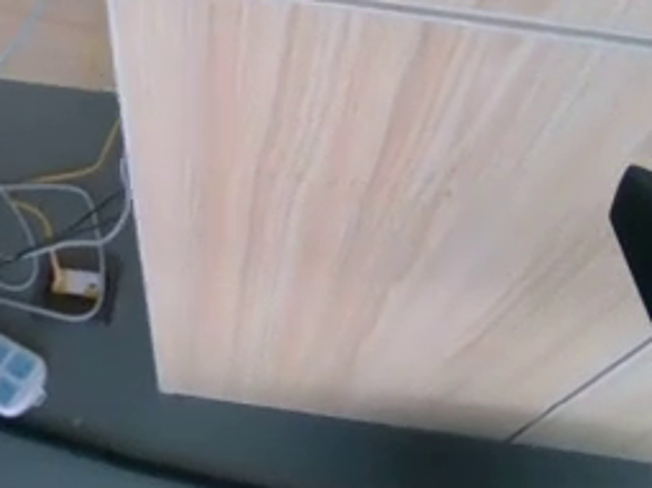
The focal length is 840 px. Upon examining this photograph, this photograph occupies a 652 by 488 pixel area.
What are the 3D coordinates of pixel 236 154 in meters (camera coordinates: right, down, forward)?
(-0.066, -0.064, 0.603)

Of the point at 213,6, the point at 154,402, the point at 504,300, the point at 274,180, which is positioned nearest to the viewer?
the point at 213,6

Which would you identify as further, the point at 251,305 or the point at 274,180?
the point at 251,305

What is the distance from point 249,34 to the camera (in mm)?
488

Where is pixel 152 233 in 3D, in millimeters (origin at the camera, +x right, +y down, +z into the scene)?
(-151, -8, 715)

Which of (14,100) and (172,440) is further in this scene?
(14,100)

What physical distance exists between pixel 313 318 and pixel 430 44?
0.417m

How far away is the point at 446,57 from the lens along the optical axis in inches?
19.62

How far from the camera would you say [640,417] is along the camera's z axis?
3.457ft

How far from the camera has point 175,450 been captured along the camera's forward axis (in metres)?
1.140

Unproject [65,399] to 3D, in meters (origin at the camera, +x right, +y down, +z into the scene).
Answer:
(-0.362, 0.216, 1.141)

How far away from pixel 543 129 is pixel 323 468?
0.729 meters

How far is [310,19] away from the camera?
1.556 feet

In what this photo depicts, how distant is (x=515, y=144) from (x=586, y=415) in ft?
1.937

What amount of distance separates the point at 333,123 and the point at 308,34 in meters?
0.088

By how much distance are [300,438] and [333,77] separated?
75.2 cm

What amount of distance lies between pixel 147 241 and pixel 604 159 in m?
0.375

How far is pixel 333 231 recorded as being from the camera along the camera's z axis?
0.692 m

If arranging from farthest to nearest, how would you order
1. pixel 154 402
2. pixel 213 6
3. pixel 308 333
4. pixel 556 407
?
pixel 154 402, pixel 556 407, pixel 308 333, pixel 213 6

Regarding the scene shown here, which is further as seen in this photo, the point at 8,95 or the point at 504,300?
the point at 8,95

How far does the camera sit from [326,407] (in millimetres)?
1120

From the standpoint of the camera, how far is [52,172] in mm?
1253

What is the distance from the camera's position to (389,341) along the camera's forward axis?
897mm
